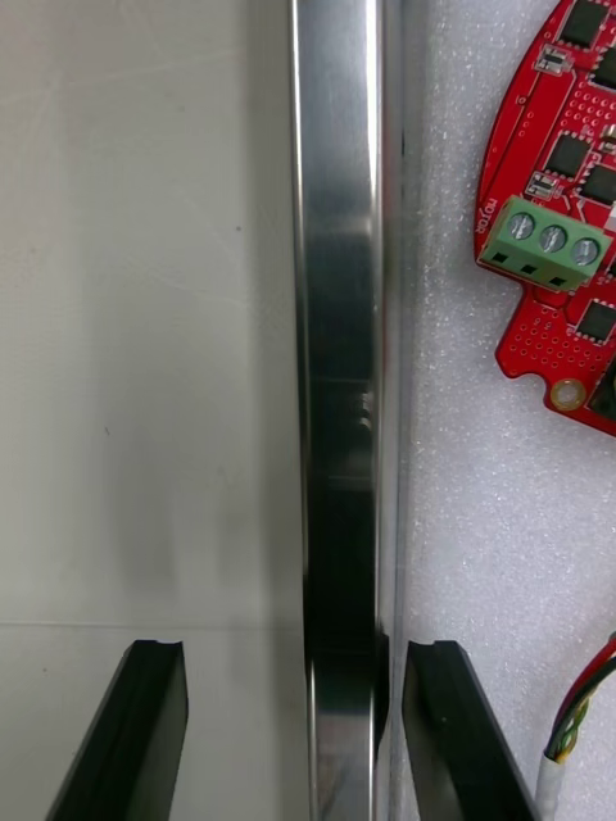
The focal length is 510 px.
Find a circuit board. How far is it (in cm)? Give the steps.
Pixel: (546, 203)
Opposite edges: (545, 25), (545, 380)
Size in the image = 380 - 25 = 355 px
Real size ≈ 5.7 cm
Distance = focal length · real size / size in the image = 510 · 5.7 / 355 = 8.2 cm
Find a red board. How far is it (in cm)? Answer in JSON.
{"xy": [546, 335], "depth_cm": 8.9}
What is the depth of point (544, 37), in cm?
8.0
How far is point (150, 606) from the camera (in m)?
0.12
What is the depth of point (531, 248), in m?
0.08
